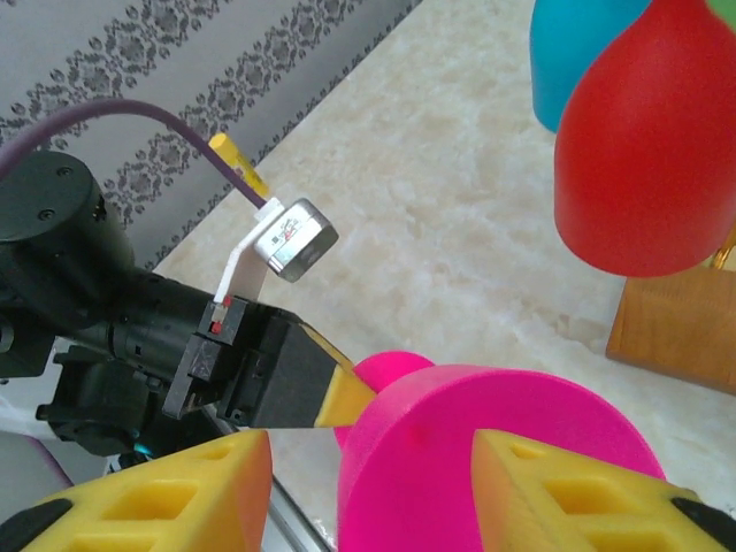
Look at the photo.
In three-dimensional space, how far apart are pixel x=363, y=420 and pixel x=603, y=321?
Roughly 0.310 m in a straight line.
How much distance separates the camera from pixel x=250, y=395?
I'd say 0.249 m.
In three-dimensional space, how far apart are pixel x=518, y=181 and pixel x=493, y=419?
About 0.396 m apart.
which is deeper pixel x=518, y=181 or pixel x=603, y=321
Pixel x=518, y=181, I'd say.
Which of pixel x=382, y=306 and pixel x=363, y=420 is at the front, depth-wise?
Pixel x=363, y=420, it seems.
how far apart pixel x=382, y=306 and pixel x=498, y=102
That's roughly 0.307 m.
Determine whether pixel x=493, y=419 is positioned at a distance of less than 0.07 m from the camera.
no
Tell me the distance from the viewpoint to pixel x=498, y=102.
0.570 m or so.
